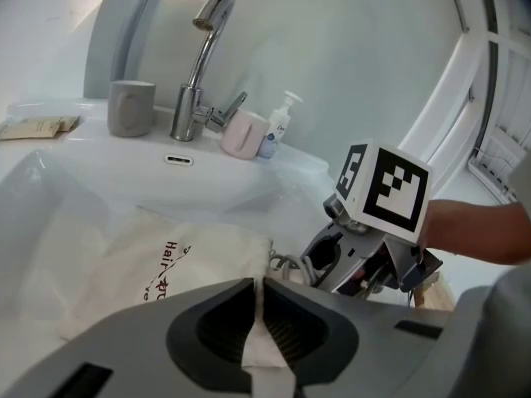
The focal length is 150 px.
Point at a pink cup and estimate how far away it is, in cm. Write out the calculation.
Pixel: (244, 134)
Edges: (234, 156), (253, 113)
Size in the image = √((253 − 234)² + (156 − 113)²) = 47 px
True size ≈ 9.4 cm
Distance = focal length × true size / size in the image = 150 × 9.4 / 47 = 30.0 cm
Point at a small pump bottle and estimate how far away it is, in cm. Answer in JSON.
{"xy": [276, 123], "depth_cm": 32.0}
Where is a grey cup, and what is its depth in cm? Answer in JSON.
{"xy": [131, 106], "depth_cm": 17.3}
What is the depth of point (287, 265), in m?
0.161
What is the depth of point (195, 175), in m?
0.294
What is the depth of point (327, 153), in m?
0.667
